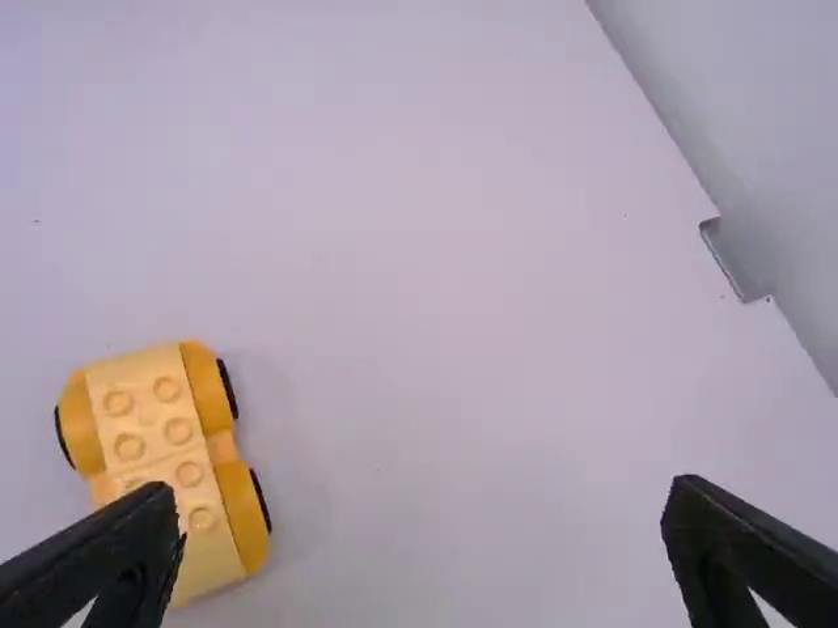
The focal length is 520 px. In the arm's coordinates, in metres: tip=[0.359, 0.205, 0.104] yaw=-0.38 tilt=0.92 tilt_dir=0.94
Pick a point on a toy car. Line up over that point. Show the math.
Toy car: pixel (147, 415)
Going straight down, the gripper lands at: (326, 533)
Error right in the picture ≈ -0.070 m
Error up in the picture ≈ 0.037 m
Picture right, in the arm's axes = (cos(yaw), sin(yaw)) = (cos(-0.38), sin(-0.38)) = (0.929, -0.371)
Picture up, in the arm's axes = (-sin(yaw), cos(yaw)) = (0.371, 0.929)
Move = error right × picture right + error up × picture up = -0.070 × (0.929, -0.371) + 0.037 × (0.371, 0.929) = (-0.051, 0.060) m
Goal = tip + move = (0.359, 0.205) + (-0.051, 0.060) = (0.308, 0.265) m
Length of the move = √((-0.051)² + 0.060²) = 0.079 m
Lined up already (within 0.02 m)? 0.079 ≥ 0.02, so no
